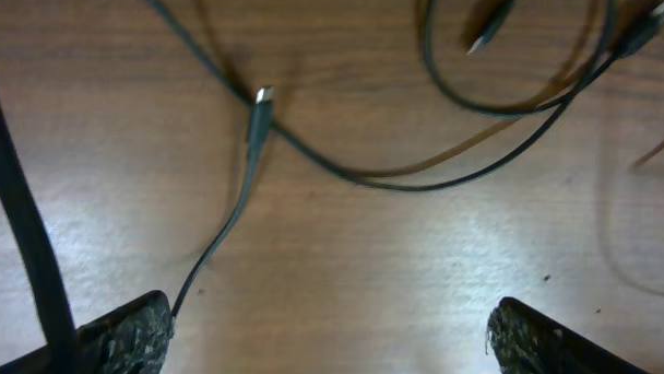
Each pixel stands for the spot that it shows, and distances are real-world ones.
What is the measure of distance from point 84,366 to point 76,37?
167 millimetres

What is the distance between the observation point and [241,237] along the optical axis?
22.1cm

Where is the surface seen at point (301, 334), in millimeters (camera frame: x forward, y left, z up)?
(258, 22, -107)

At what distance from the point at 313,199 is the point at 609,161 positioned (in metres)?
0.187

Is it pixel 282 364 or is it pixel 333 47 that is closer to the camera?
pixel 333 47

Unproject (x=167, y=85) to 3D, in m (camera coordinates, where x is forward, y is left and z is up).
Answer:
(0.181, 0.083, 0.051)

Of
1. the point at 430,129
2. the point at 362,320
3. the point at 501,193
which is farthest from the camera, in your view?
the point at 362,320

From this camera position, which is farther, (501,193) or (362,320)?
(362,320)

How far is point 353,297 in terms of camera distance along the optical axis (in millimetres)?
247

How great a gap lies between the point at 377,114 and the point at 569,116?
114mm

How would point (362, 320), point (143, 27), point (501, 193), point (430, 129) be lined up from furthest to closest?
point (362, 320) > point (501, 193) > point (430, 129) > point (143, 27)

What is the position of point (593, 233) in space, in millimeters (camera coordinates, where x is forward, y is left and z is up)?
(240, -181, -32)

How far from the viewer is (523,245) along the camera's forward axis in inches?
9.42

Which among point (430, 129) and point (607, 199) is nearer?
point (430, 129)

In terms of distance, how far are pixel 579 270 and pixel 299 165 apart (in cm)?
21.8

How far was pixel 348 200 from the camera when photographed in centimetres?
21.6

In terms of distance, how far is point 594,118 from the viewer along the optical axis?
0.671ft

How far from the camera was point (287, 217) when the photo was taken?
21.7cm

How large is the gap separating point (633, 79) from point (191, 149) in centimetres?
25.2

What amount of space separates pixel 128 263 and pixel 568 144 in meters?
0.280

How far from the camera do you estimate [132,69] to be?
0.177 metres

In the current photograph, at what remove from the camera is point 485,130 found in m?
0.203

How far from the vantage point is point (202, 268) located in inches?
8.97
